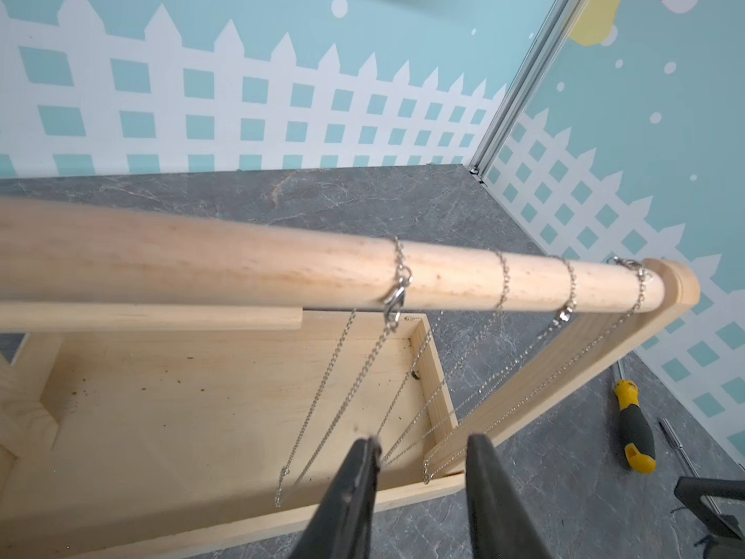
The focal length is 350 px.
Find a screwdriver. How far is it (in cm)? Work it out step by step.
Location: (633, 426)
Endpoints: (627, 380), (641, 473)
Size in pixels = sqrt((641 - 627)**2 + (473 - 380)**2) = 94 px
True size ~ 10.5 cm
Distance from the camera = focal length * true size / size in pixels = 350 * 10.5 / 94 = 39.1 cm
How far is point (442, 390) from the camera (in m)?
0.322
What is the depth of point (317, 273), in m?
0.081
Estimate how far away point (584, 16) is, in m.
0.595
